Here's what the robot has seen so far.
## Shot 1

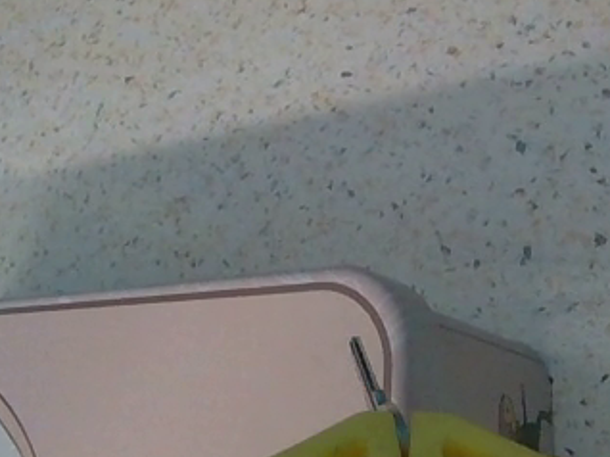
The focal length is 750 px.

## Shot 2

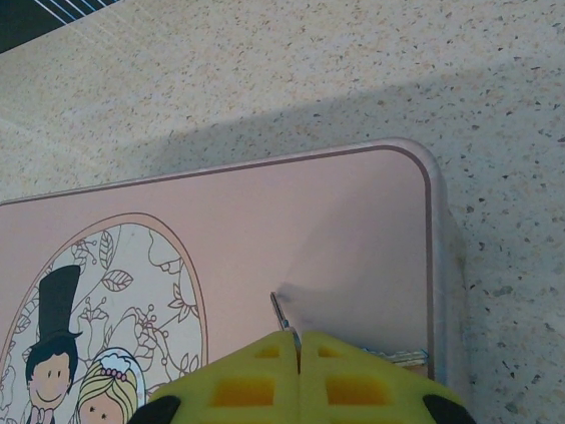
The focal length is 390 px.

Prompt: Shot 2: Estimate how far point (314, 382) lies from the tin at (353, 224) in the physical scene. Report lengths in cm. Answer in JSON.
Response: {"result_cm": 5.5}

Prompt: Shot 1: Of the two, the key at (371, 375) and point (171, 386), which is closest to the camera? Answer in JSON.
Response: {"result": "key at (371, 375)"}

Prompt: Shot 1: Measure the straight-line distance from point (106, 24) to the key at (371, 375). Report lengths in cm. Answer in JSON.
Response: {"result_cm": 27.0}

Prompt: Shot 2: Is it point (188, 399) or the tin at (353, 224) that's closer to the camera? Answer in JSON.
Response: {"result": "point (188, 399)"}

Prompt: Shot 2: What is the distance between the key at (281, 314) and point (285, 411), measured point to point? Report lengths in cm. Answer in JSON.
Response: {"result_cm": 5.3}

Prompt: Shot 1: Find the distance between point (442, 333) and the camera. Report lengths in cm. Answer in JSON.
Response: {"result_cm": 13.1}

